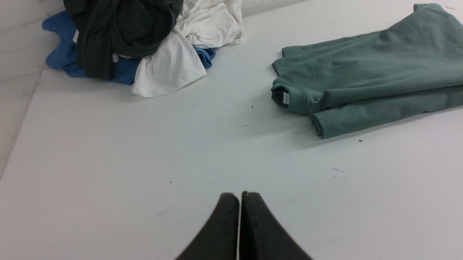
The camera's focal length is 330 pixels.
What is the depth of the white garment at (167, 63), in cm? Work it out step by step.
True size ~ 12.6 cm
Endpoints: (134, 81), (194, 49)
Apparent size = sqrt((194 - 134)**2 + (81 - 49)**2) = 68 px
Depth = focal length * true size / apparent size = 330 * 12.6 / 68 = 61.1 cm
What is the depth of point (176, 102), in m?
0.59
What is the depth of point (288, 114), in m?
0.51
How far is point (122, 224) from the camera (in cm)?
42.0
